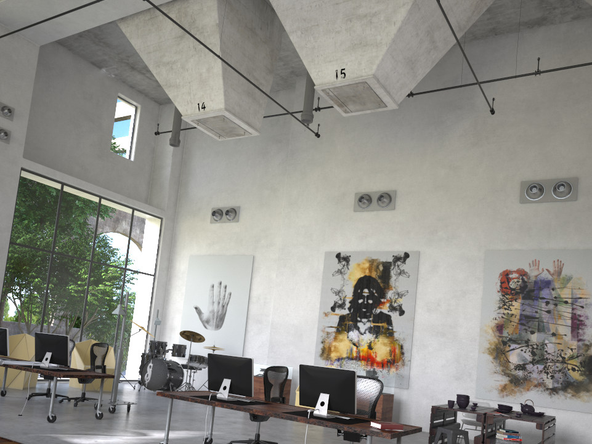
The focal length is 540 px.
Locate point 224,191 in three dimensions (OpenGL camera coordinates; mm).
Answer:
(-2075, 855, -15952)

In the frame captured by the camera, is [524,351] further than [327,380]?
Yes

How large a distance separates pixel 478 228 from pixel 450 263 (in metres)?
0.92

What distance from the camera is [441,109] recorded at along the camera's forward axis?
41.2ft

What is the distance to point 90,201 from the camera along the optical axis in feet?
112

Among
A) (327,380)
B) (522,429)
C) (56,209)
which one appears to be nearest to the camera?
(327,380)

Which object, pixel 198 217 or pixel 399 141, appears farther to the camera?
pixel 198 217

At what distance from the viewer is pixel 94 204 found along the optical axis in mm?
35026

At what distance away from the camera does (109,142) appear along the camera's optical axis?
15771mm

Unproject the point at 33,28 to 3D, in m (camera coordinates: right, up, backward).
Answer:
(-5.75, 4.21, -12.50)

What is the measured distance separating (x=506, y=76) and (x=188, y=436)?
9.69 m

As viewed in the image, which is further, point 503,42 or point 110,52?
point 110,52

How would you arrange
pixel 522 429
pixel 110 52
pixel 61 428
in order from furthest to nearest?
pixel 110 52 → pixel 522 429 → pixel 61 428

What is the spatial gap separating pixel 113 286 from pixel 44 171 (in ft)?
70.7

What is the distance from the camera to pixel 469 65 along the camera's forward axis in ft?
31.6

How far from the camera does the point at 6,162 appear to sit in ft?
40.3

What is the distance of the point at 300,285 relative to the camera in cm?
1330

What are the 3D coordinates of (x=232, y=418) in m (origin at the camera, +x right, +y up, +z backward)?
(-1.21, -3.72, -9.89)

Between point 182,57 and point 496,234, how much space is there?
23.7 feet

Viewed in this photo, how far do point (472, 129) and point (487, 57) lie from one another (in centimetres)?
161

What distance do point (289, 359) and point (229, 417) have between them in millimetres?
3156

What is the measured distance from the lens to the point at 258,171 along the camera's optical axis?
15472 mm

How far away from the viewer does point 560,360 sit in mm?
9947
